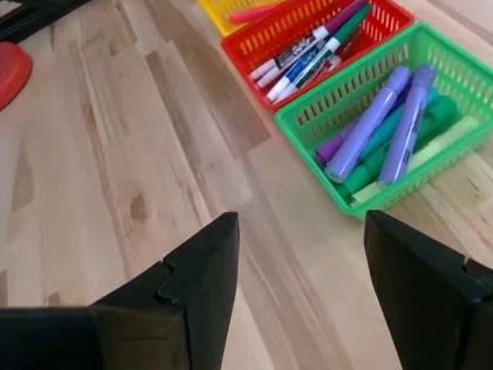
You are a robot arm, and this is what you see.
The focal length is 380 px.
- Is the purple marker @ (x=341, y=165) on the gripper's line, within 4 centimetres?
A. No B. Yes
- A
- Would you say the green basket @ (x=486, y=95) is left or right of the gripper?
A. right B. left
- A
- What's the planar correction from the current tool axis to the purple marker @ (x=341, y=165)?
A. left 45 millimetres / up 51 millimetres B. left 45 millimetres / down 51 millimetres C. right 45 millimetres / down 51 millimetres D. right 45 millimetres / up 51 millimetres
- C
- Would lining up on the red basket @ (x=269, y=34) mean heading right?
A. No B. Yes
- A
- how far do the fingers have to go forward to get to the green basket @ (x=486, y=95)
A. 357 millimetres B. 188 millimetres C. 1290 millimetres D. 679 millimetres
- B
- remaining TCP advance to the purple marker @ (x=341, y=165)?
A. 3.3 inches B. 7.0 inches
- B
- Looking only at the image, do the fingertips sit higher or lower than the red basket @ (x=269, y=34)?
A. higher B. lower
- B
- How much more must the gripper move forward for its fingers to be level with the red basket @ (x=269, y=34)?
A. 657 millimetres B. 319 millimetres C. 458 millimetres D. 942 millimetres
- B
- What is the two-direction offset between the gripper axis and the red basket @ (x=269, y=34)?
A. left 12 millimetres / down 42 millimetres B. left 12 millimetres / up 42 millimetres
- B
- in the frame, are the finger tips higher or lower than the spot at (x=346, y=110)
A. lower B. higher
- A
